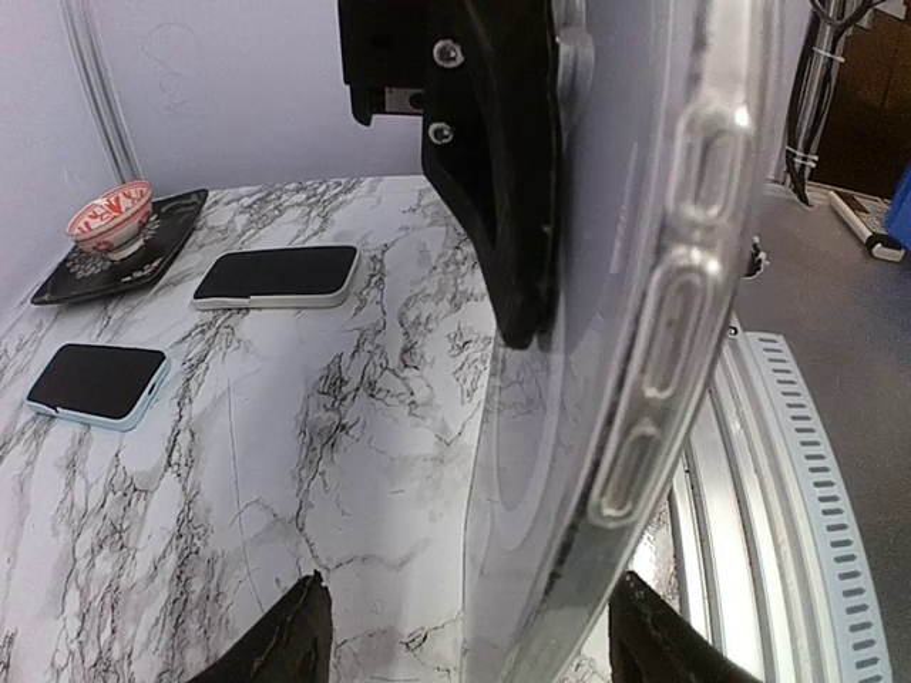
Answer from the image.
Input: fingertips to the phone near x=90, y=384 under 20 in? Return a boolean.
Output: True
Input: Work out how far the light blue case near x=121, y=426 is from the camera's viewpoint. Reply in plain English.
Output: The depth is 11.2 in.
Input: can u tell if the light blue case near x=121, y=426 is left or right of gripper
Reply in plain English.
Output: My answer: left.
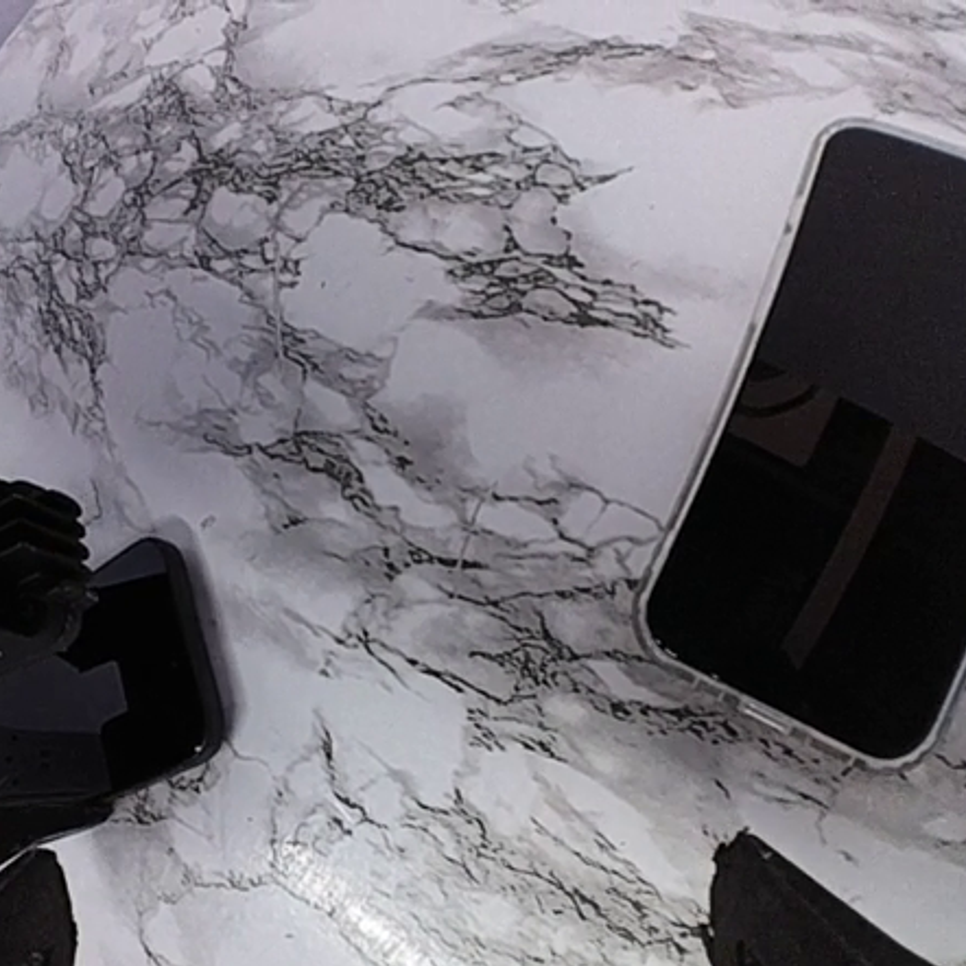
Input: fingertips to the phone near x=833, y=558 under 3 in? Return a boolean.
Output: False
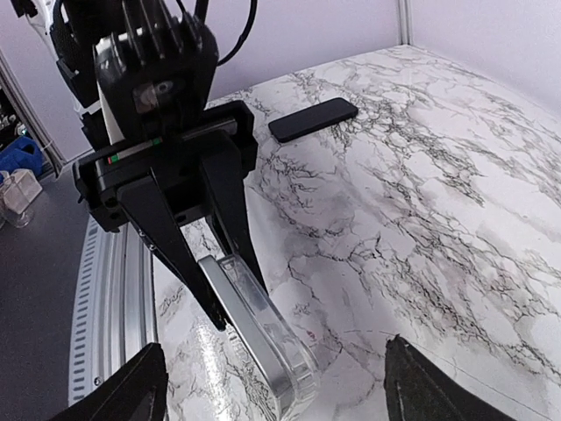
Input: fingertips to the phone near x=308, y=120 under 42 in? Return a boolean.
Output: True
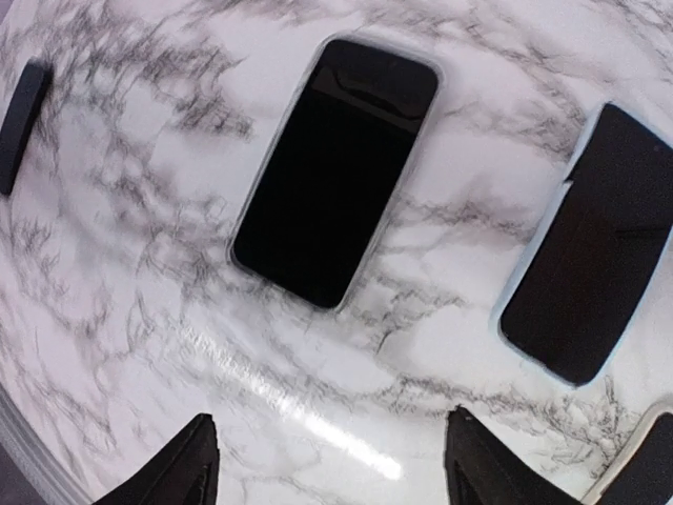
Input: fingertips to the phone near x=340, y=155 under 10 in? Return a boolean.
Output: True
